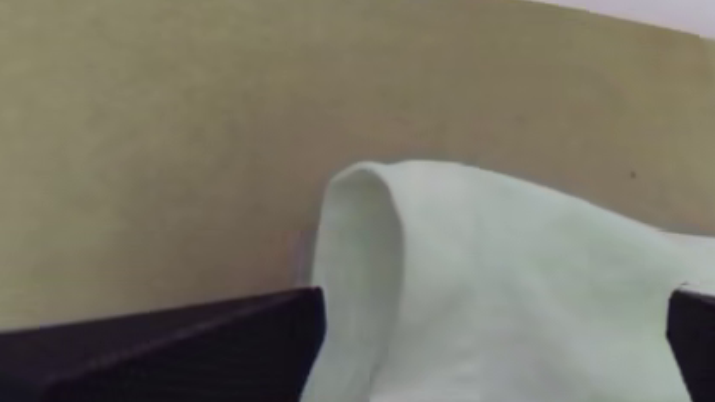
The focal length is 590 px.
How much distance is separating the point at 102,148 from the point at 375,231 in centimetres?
7.1

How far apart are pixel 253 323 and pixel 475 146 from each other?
98mm

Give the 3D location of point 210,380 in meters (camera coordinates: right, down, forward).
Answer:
(-0.020, 0.024, 0.075)

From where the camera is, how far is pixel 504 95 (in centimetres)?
17.0

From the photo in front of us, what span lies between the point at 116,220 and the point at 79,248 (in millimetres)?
11

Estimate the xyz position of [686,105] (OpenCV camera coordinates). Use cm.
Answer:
(11.9, -3.4, 19.0)

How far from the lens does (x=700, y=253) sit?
0.493ft

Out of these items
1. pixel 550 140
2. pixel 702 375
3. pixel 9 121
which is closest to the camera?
pixel 702 375

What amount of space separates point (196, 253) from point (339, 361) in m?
0.042

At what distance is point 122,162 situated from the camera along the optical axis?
138mm

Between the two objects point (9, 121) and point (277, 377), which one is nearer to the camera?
point (277, 377)

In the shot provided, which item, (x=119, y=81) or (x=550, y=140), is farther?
(x=550, y=140)

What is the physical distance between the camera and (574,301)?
14.0 centimetres

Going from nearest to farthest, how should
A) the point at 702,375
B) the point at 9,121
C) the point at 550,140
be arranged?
1. the point at 702,375
2. the point at 9,121
3. the point at 550,140

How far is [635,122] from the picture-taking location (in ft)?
0.595

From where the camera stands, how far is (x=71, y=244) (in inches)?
5.16

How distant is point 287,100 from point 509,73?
68 mm

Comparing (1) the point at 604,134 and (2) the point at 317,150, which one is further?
(1) the point at 604,134

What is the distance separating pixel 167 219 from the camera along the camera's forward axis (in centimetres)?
13.9

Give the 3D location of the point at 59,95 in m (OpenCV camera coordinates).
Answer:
(-0.078, -0.025, 0.137)

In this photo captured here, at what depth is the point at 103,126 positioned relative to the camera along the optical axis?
138 mm

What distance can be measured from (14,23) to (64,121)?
0.033 meters

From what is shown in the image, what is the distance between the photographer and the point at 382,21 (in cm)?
16.5
